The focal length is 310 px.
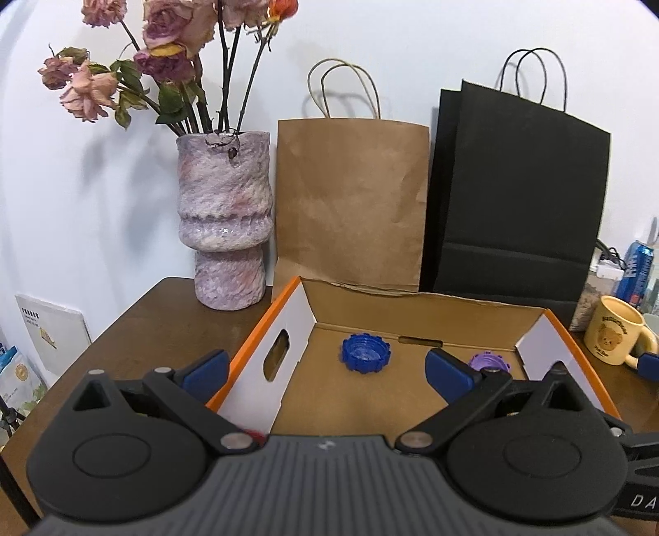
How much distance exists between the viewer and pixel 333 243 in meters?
0.413

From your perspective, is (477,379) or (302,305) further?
(302,305)

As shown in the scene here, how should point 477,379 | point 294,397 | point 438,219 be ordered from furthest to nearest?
1. point 438,219
2. point 294,397
3. point 477,379

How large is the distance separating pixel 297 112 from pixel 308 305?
28.1cm

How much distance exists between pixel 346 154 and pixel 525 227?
254 mm

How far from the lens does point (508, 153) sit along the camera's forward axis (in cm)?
30.5

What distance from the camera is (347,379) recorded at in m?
0.314

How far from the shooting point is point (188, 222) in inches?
14.28

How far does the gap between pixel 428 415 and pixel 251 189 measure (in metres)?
0.325

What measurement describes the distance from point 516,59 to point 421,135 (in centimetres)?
24.2

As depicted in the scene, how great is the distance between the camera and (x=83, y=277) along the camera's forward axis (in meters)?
0.572

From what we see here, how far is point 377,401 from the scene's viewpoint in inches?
11.27

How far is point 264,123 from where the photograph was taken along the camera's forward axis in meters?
0.418

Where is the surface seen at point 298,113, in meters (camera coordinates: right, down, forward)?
(-0.044, -0.240, 0.410)

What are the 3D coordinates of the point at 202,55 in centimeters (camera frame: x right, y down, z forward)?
(-20.3, -35.5, 37.3)

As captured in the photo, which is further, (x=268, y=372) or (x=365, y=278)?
(x=365, y=278)

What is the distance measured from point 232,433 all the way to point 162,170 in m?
0.528

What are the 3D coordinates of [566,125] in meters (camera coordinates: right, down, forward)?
(0.312, -0.195, 0.274)

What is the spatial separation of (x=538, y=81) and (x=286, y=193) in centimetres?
46.0

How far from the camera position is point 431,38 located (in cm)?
33.9

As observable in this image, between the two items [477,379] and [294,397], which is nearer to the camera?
[477,379]

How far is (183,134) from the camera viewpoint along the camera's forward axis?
0.338m

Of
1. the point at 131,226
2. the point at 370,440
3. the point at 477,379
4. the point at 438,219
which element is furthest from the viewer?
the point at 131,226
